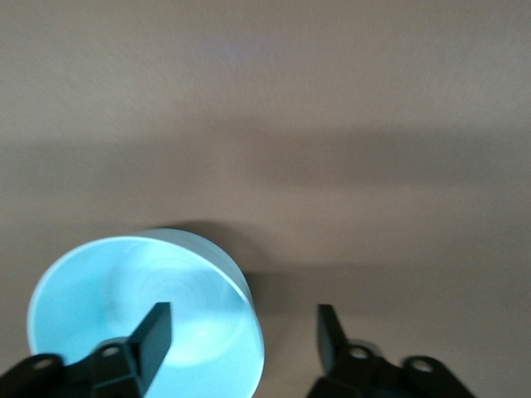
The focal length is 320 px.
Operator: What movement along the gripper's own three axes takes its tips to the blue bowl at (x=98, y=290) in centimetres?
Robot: left: 9.0 cm; up: 0.3 cm; forward: 2.7 cm
